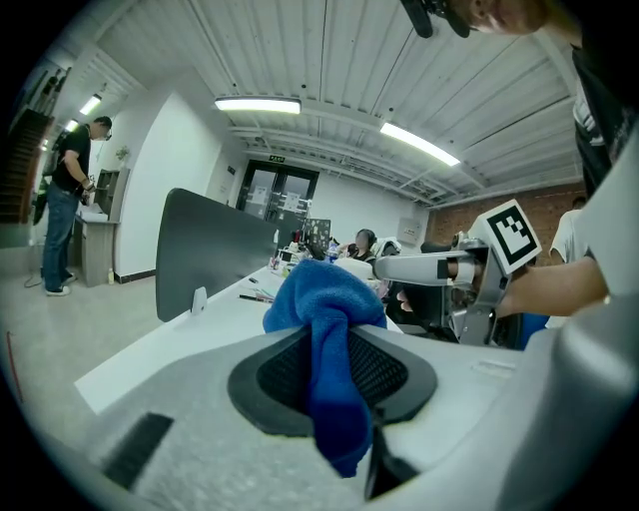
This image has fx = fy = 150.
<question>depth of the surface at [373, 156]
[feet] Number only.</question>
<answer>8.0</answer>
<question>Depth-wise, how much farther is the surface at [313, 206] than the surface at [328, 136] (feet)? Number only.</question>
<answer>4.0</answer>
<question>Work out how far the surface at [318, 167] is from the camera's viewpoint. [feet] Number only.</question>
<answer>11.6</answer>
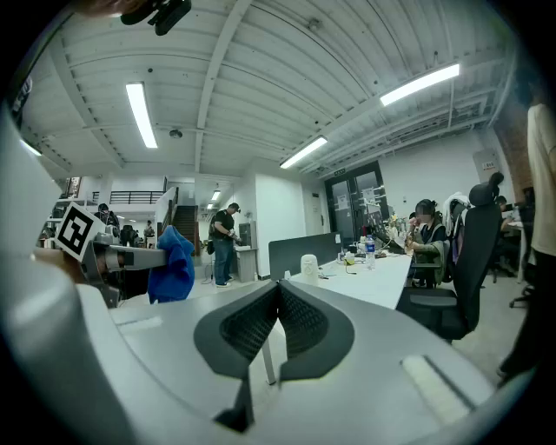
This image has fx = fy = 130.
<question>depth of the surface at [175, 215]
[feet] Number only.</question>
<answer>15.4</answer>
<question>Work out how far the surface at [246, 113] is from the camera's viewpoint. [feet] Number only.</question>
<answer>5.7</answer>
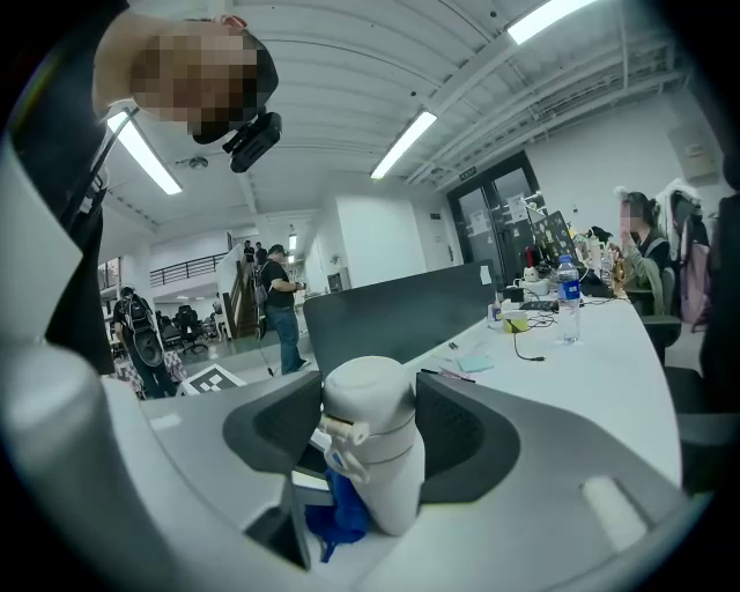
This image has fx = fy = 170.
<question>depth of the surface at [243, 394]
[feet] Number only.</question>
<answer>0.2</answer>
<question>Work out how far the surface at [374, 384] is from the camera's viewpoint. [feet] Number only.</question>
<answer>0.3</answer>
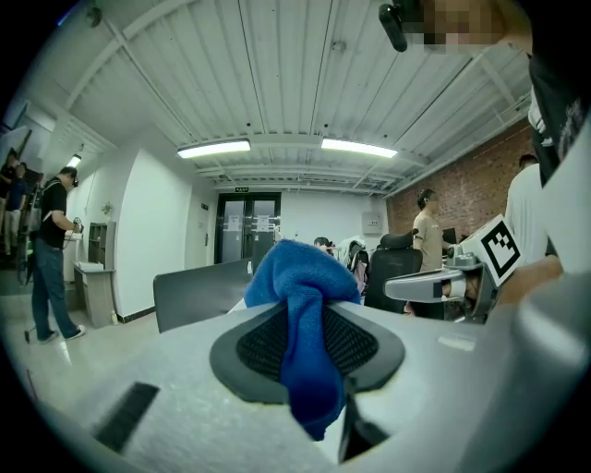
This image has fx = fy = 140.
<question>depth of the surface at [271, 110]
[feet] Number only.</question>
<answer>5.1</answer>
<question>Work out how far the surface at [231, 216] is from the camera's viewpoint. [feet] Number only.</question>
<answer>12.4</answer>
